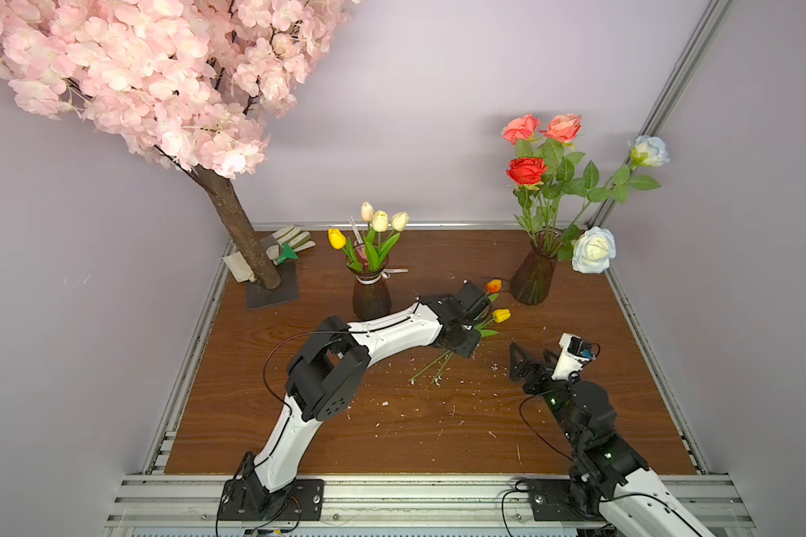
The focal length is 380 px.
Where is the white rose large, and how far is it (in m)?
(592, 251), 0.705 m
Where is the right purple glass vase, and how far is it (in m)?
(530, 282), 0.978 m
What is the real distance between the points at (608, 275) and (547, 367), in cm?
59.0
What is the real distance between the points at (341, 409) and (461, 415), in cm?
39.6
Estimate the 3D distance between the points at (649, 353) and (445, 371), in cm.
55.3
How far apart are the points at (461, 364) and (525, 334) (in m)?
0.196
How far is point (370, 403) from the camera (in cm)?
87.4
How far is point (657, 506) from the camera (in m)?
0.541
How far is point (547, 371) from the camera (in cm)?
72.1
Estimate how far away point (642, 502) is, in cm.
54.9
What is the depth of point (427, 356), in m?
0.946
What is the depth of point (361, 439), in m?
0.827
